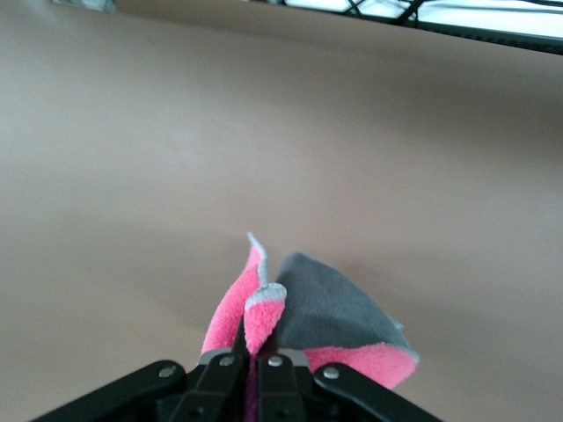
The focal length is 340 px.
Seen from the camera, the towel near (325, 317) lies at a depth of 16.6 centimeters.
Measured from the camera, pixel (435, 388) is 40.4 centimeters away.
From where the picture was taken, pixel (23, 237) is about 45.8 centimeters away.
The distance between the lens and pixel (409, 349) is 15.9 centimeters.
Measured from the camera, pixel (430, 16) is 37.5 centimeters away.
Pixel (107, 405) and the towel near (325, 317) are 10.1 centimeters apart.
